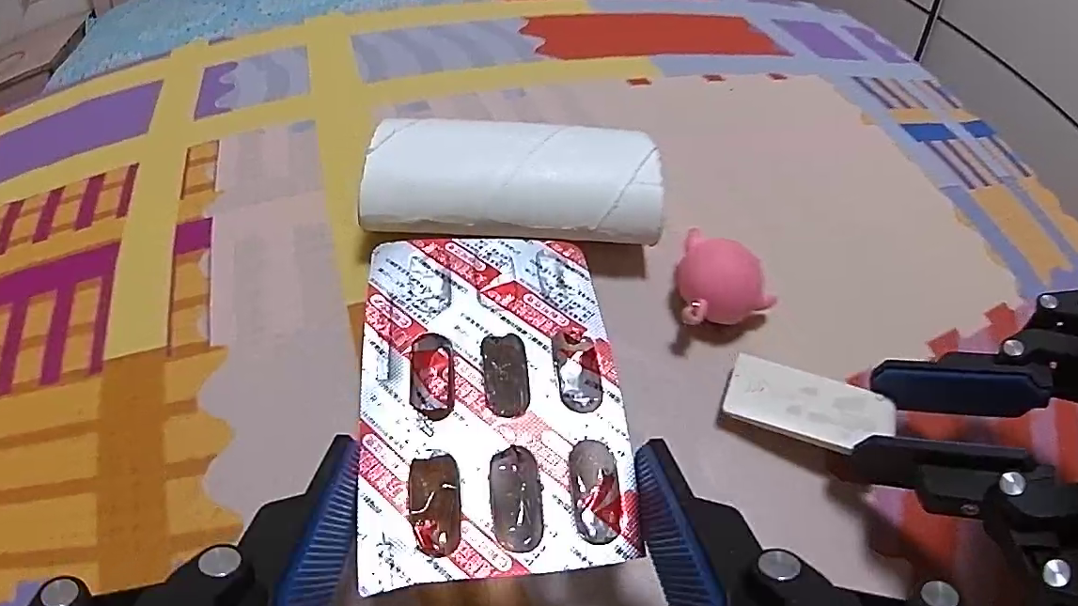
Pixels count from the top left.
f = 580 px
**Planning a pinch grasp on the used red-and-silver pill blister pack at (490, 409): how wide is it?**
5.8 centimetres

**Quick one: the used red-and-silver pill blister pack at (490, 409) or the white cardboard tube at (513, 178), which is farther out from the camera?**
the white cardboard tube

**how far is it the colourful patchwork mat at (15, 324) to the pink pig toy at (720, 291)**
25.7 centimetres

